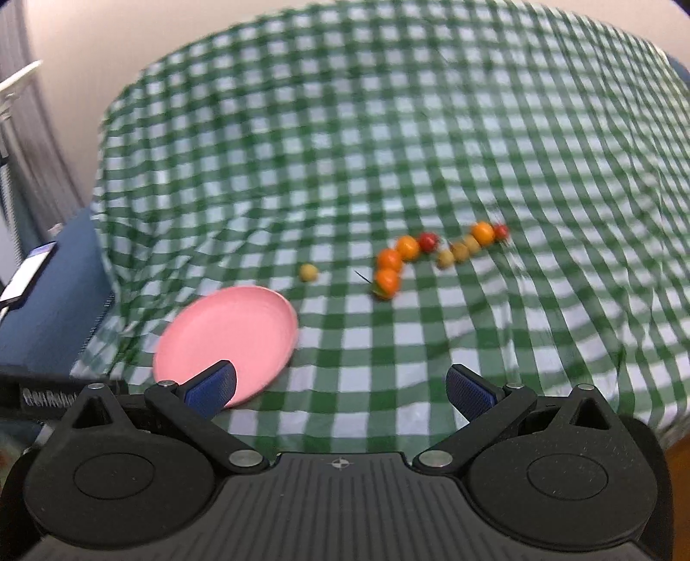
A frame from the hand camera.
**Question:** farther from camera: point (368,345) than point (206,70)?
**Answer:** no

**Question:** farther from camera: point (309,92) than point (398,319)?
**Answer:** yes

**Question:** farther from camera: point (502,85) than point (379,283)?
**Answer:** yes

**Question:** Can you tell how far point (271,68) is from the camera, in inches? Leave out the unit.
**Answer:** 21.7

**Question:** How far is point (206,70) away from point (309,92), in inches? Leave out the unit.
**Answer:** 9.6

